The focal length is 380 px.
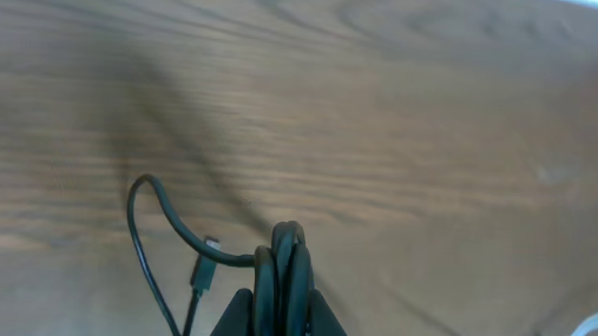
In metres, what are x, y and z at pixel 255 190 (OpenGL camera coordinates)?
(-0.040, -0.021, -0.348)

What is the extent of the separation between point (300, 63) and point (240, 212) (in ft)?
0.582

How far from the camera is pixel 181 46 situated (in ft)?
1.193

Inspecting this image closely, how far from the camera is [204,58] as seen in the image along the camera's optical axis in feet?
1.212

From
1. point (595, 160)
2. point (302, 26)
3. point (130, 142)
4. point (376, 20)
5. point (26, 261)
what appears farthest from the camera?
point (595, 160)

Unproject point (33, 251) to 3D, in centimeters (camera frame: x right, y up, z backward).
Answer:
(-19.4, -6.1, -26.7)

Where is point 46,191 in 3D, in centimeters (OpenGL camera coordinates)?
(-19.3, -1.8, -28.2)

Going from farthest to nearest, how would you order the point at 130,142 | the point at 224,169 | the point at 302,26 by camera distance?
the point at 302,26
the point at 224,169
the point at 130,142

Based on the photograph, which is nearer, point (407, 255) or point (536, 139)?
point (407, 255)

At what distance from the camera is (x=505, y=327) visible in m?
0.413

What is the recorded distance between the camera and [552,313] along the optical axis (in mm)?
445

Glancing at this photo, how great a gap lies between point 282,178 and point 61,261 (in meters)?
0.193

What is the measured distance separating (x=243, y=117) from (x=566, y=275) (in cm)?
42.8

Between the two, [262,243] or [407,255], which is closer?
[262,243]

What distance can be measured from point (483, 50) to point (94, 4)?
48.2cm

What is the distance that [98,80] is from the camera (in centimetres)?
32.3

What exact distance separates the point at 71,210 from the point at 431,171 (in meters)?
0.358

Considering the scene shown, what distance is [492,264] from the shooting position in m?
0.431

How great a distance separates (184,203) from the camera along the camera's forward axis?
32.0cm

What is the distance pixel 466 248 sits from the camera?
0.424 meters

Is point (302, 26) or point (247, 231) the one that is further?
point (302, 26)

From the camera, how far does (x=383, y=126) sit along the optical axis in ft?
1.412

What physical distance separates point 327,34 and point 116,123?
0.250 meters
